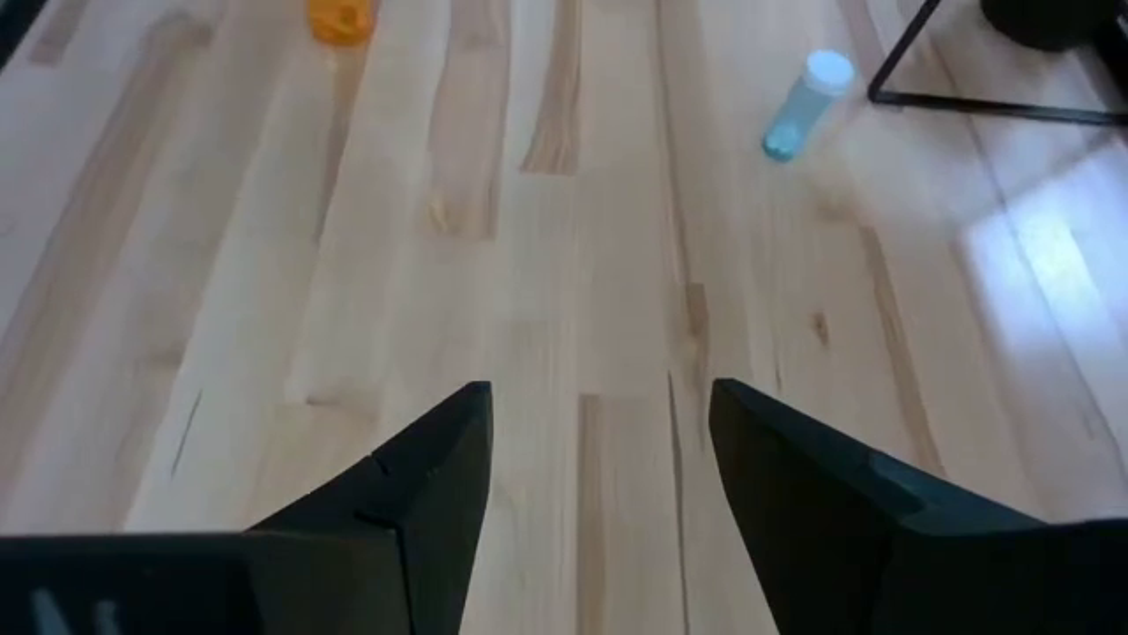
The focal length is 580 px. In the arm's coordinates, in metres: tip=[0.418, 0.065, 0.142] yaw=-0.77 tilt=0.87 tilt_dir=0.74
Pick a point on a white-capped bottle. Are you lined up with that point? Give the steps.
White-capped bottle: at (823, 82)
Where the gripper would land if lowered vertically: (557, 534)
Gap right in the image ≈ 0.132 m
Gap up in the image ≈ 0.216 m
Image right, in the arm's axes = (cos(yaw), sin(yaw)) = (cos(-0.77), sin(-0.77)) = (0.718, -0.696)
Image up, in the arm's axes = (-sin(yaw), cos(yaw)) = (0.696, 0.718)
Move = gap right × image right + gap up × image up = 0.132 × (0.718, -0.696) + 0.216 × (0.696, 0.718) = (0.245, 0.063) m
Target = tip + move = (0.418, 0.065) + (0.245, 0.063) = (0.663, 0.128) m
Length of the move = √(0.245² + 0.063²) = 0.253 m
Lined up (within 0.02 m)? 0.253 ≥ 0.02, so no
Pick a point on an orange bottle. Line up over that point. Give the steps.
Orange bottle: at (349, 27)
Where the gripper would land if lowered vertically: (557, 534)
Gap right in the image ≈ -0.131 m
Gap up in the image ≈ 0.283 m
Image right, in the arm's axes = (cos(yaw), sin(yaw)) = (cos(-0.77), sin(-0.77)) = (0.718, -0.696)
Image up, in the arm's axes = (-sin(yaw), cos(yaw)) = (0.696, 0.718)
Move = gap right × image right + gap up × image up = -0.131 × (0.718, -0.696) + 0.283 × (0.696, 0.718) = (0.103, 0.294) m
Target = tip + move = (0.418, 0.065) + (0.103, 0.294) = (0.521, 0.359) m
Length of the move = √(0.103² + 0.294²) = 0.312 m
Lined up before moving (within 0.02 m)? 0.312 ≥ 0.02, so no
